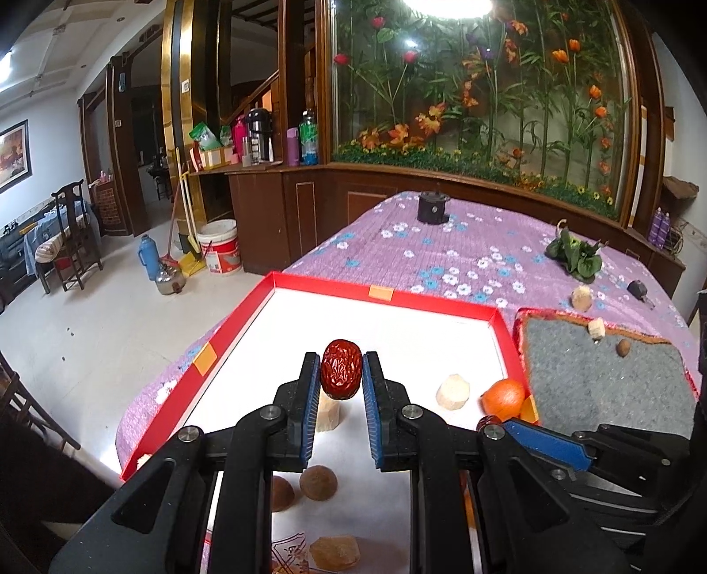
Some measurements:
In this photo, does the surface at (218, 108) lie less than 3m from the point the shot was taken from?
Yes

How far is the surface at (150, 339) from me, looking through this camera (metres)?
Roughly 1.32m

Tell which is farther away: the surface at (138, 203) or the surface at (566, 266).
The surface at (138, 203)

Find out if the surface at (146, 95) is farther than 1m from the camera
Yes

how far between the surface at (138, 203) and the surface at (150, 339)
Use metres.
Roughly 2.59m

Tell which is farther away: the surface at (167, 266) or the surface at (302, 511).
The surface at (167, 266)

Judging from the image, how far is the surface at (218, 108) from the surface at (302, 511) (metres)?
Roughly 2.37m

